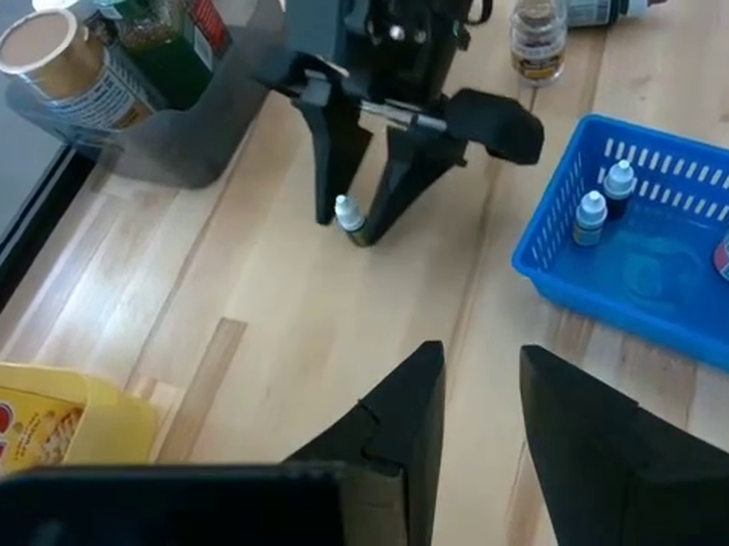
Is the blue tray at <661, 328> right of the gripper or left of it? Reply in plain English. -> From the hand's current position, the blue tray at <661, 328> is to the right.
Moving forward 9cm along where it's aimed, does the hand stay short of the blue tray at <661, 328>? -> yes
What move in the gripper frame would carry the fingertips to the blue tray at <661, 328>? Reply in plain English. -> In the end effector's own frame, reaching the blue tray at <661, 328> takes a move of 9.9cm right, 5.0cm down and 12.1cm forward.
